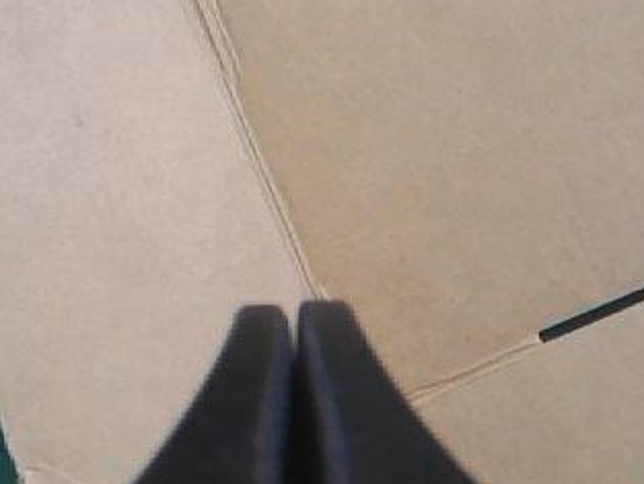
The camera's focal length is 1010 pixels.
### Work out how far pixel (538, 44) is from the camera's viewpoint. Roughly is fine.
35 centimetres

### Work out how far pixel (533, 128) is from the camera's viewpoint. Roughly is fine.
34 centimetres

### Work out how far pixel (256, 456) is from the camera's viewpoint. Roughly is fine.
9 centimetres

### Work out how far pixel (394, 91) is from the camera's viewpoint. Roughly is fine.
34 centimetres

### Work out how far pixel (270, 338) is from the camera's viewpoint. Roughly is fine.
11 centimetres

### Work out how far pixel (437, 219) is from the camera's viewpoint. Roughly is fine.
33 centimetres

